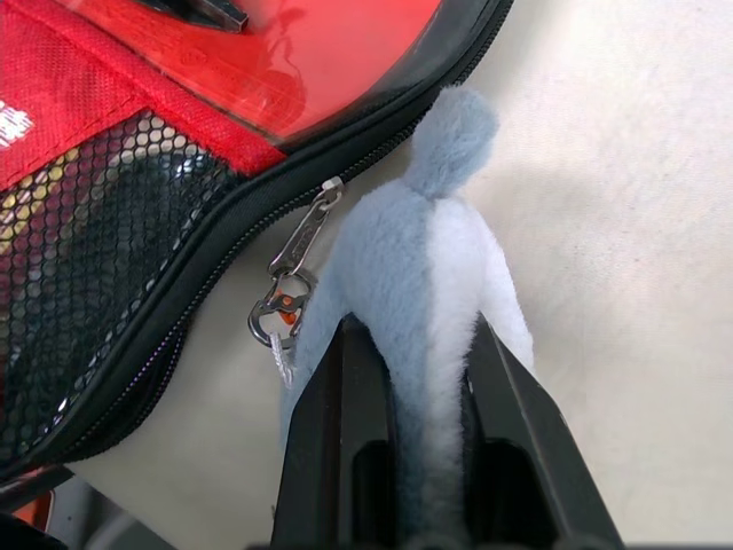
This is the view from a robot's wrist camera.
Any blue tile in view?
Nope.
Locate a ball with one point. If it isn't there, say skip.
skip
Where in the image can you see a fluffy grey-blue plush charm? If it isn't there, say skip.
column 426, row 275
Give the depth of the surface at column 603, row 315 relative to the camera.
11.3 cm.
Depth reading at the surface at column 69, row 300?
10.5 cm.
how far away is the metal zip puller from the camera in this shot
If it isn't there, say skip.
11.8 cm.
